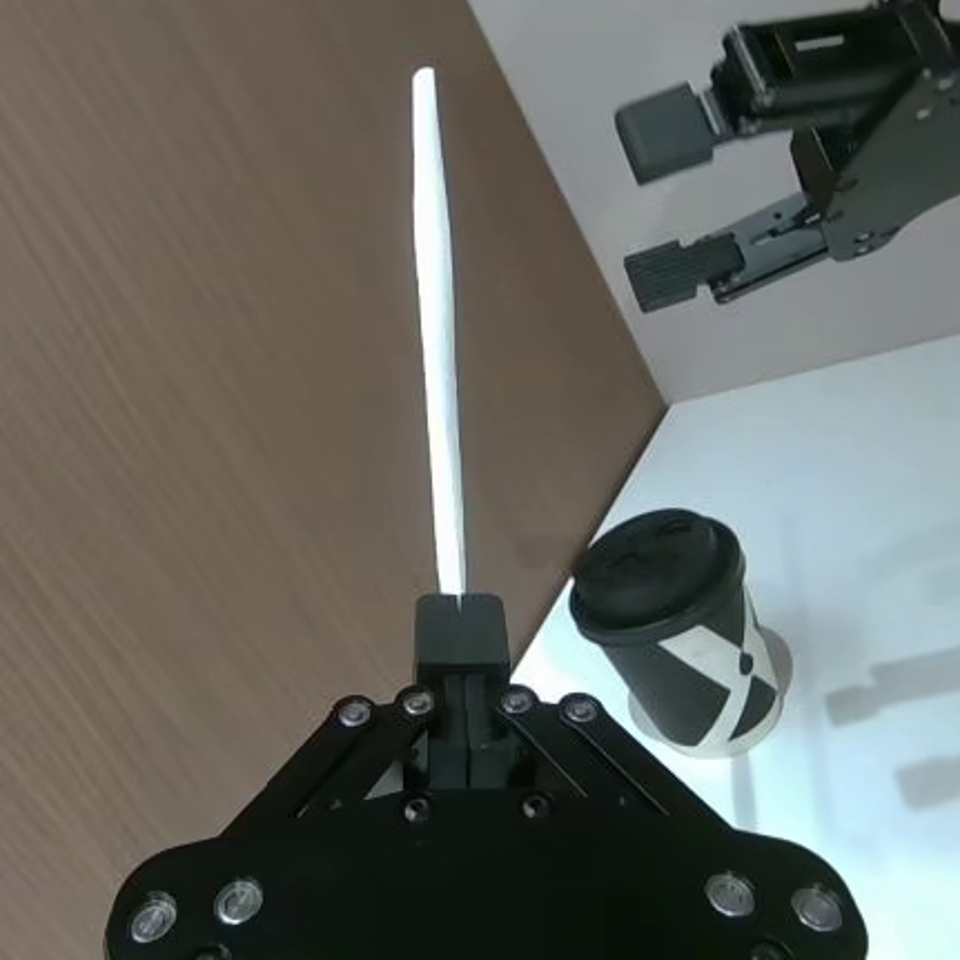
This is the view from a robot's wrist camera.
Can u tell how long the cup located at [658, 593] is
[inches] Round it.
5 in
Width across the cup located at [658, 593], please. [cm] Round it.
7 cm
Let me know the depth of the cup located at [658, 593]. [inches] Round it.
16 in
